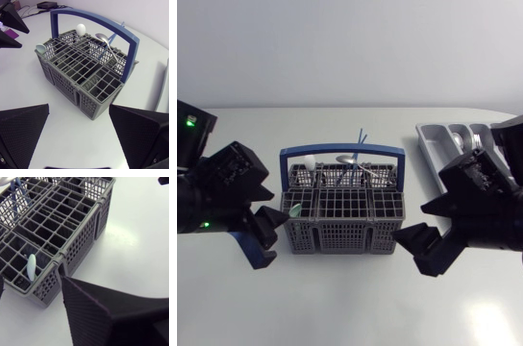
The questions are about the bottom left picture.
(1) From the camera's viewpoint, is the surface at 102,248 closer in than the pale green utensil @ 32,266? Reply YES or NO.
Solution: NO.
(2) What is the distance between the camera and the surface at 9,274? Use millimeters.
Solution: ~167 mm.
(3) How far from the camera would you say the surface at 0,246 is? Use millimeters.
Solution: ~173 mm.
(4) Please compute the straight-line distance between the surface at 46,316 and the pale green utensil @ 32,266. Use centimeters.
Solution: ~14 cm.
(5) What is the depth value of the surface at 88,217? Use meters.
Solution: ~0.20 m.
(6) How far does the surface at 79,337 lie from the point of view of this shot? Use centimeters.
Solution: ~8 cm.
